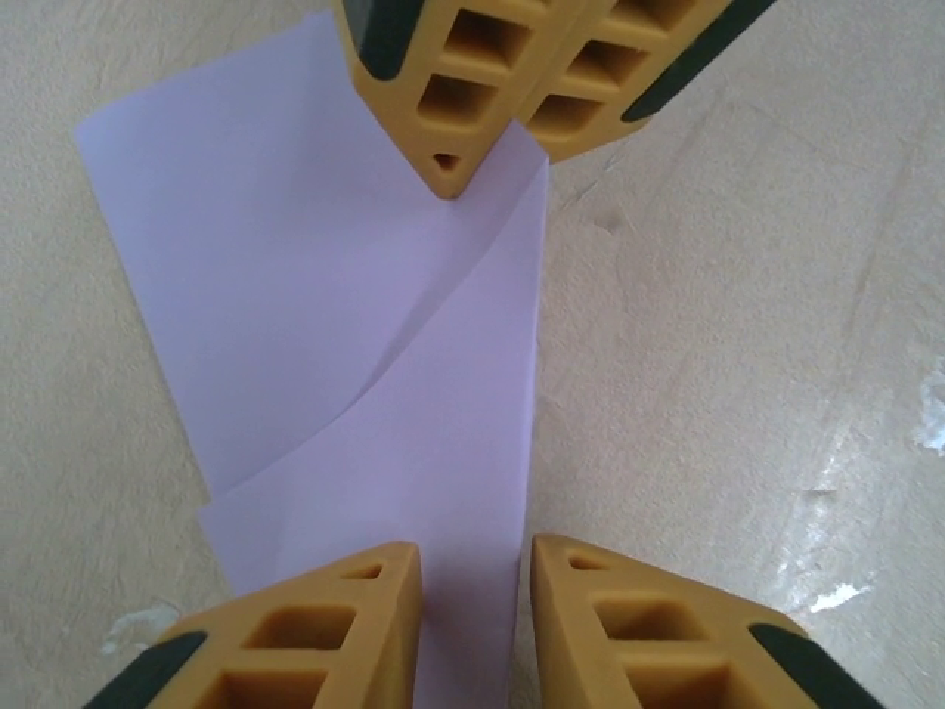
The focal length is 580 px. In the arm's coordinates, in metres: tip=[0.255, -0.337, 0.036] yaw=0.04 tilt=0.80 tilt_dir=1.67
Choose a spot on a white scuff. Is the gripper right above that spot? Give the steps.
White scuff: pixel (142, 627)
Where the gripper would land: (475, 560)
Error right in the image ≈ -0.066 m
Error up in the image ≈ -0.013 m
Image right, in the arm's axes = (cos(yaw), sin(yaw)) = (cos(0.04), sin(0.04)) = (0.999, 0.040)
Image up, in the arm's axes = (-sin(yaw), cos(yaw)) = (-0.040, 0.999)
Move = error right · image right + error up · image up = -0.066 · (0.999, 0.040) + (-0.013) · (-0.040, 0.999) = (-0.065, -0.016) m
New position = tip + move = (0.255, -0.337) + (-0.065, -0.016) = (0.190, -0.353) m
Distance to move = √((-0.065)² + (-0.016)²) = 0.067 m
Lined up (within 0.02 m)? 0.067 ≥ 0.02, so no
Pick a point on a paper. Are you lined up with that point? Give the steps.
Paper: pixel (340, 316)
Where the gripper would land: (475, 560)
Error right in the image ≈ -0.030 m
Error up in the image ≈ 0.051 m
Image right, in the arm's axes = (cos(yaw), sin(yaw)) = (cos(0.04), sin(0.04)) = (0.999, 0.040)
Image up, in the arm's axes = (-sin(yaw), cos(yaw)) = (-0.040, 0.999)
Move = error right · image right + error up · image up = -0.030 · (0.999, 0.040) + 0.051 · (-0.040, 0.999) = (-0.032, 0.050) m
New position = tip + move = (0.255, -0.337) + (-0.032, 0.050) = (0.223, -0.287) m
Distance to move = √((-0.032)² + 0.050²) = 0.059 m
Lined up (within 0.02 m)? 0.059 ≥ 0.02, so no
